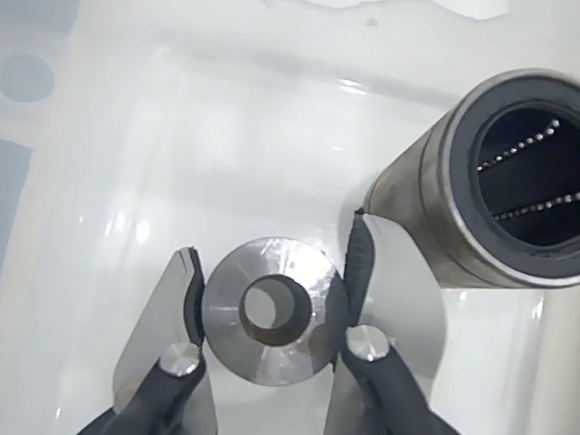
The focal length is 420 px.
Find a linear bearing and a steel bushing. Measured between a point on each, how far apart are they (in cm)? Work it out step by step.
Linear bearing: pixel (416, 216), depth ≈ 10.7 cm
Steel bushing: pixel (232, 331), depth ≈ 10.6 cm
Difference across the image ≈ 5.5 cm
Depth difference = 10.7 - 10.6 = 0.1 cm
Total distance = √(difference across the image² + depth difference²) = √(5.5² + 0.1²) = 5.5 cm
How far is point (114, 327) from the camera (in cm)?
15.4
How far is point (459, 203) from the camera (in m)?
0.093
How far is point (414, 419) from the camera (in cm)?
7.5
